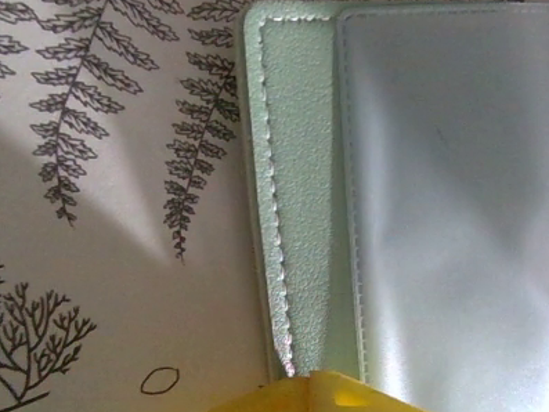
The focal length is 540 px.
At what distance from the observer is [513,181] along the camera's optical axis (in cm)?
10.4

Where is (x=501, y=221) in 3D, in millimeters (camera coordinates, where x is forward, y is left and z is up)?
(103, -45, -3)

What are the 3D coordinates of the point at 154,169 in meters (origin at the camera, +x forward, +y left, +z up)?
(0.088, 0.019, 0.006)

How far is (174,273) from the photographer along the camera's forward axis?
90mm

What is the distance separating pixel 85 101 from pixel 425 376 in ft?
0.254

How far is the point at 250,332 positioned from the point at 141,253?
23 millimetres

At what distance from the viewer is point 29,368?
0.270ft

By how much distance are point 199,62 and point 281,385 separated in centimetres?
5.4

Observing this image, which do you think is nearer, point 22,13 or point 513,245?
point 22,13

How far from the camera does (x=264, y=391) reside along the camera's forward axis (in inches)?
3.32

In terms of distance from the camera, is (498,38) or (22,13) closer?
(22,13)

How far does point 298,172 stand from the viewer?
0.306 ft

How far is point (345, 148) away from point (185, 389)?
0.162 feet

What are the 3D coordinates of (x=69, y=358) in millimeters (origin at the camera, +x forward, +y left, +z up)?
(84, 32, -24)

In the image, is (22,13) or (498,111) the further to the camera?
(498,111)

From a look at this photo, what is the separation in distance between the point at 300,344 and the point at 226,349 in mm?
13

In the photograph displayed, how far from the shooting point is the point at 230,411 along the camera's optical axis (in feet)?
0.258

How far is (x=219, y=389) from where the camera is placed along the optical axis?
93 mm

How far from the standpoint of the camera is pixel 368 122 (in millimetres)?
95

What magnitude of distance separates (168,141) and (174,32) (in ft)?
0.059

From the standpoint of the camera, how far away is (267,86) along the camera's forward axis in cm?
9.1
